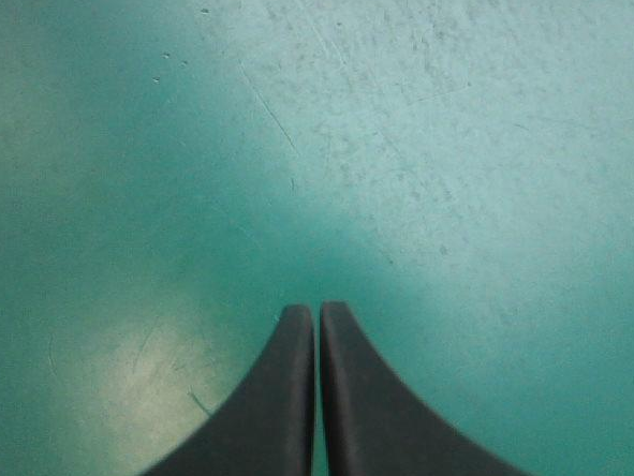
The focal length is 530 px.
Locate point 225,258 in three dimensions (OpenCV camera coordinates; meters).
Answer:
(-0.046, 0.010, 0.266)

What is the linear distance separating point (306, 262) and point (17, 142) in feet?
0.531

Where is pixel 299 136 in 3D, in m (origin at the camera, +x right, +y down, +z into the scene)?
(-0.009, -0.051, 0.263)

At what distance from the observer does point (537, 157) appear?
25.6 centimetres

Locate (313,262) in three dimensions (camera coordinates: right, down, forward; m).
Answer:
(-0.002, 0.012, 0.263)

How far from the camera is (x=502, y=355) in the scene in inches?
10.16

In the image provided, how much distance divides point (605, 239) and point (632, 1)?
115 millimetres

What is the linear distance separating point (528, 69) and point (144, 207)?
0.202 metres

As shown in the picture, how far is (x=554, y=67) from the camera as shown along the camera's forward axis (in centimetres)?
25.5

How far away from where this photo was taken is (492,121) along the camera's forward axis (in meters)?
0.258

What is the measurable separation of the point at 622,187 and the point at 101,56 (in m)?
0.265

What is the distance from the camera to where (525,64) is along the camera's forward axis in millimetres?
256

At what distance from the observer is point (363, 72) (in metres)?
0.261

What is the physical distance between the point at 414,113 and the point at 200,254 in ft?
0.420

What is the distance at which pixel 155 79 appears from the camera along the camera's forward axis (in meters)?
0.268

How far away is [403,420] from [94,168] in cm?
24.0

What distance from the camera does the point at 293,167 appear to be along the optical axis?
0.264m

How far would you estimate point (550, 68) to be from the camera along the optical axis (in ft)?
0.838
